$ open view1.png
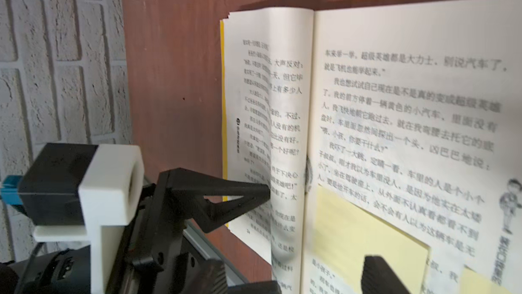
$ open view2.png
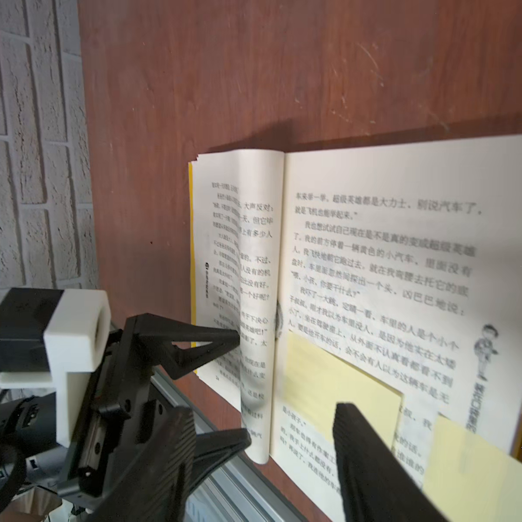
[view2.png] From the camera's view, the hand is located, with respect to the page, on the left.
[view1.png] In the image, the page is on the right.
